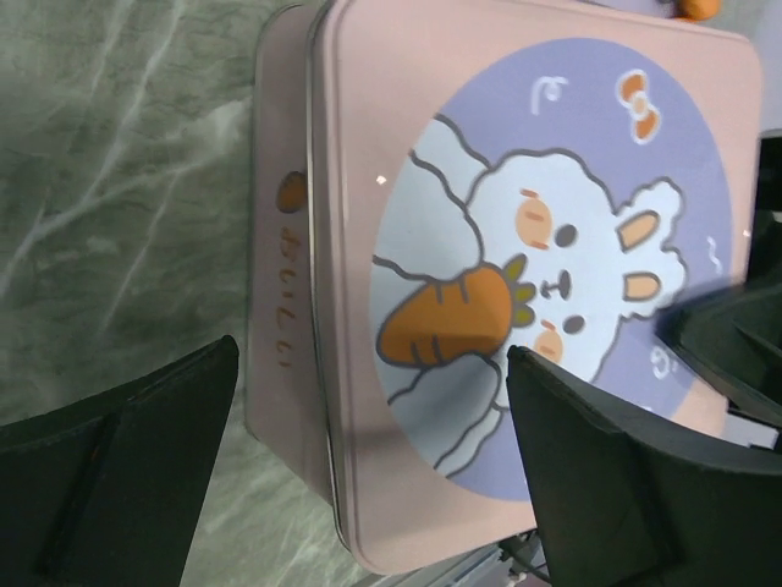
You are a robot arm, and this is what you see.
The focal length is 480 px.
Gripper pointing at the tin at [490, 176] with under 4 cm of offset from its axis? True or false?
False
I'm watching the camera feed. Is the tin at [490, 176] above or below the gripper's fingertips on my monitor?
The tin at [490, 176] appears above the gripper's fingertips in the image.
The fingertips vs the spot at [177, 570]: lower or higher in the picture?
The fingertips are higher in the picture.
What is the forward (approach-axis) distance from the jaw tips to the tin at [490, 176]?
In the gripper's forward direction, the gap from the tips to the tin at [490, 176] measures 3.8 cm.
